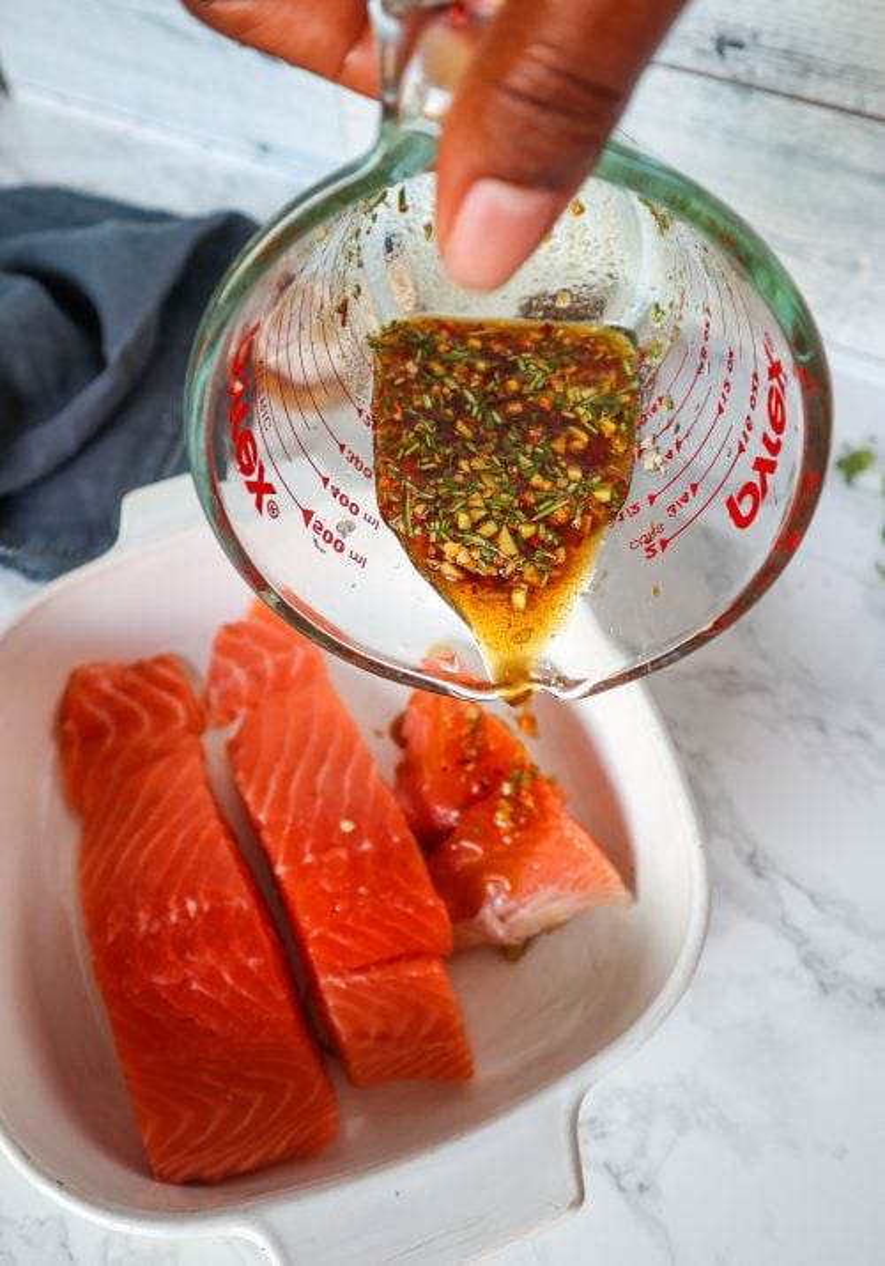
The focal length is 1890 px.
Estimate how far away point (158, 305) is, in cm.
65.7
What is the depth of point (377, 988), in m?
0.523
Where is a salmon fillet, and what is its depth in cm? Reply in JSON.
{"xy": [186, 948], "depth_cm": 53.1}
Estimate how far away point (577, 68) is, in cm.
35.3
